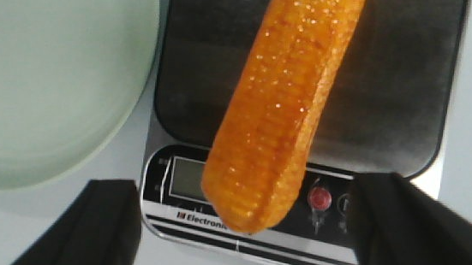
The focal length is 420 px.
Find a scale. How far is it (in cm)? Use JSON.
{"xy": [384, 117], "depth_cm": 19.3}
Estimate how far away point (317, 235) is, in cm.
21.1
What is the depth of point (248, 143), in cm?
16.5
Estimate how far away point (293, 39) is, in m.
0.163
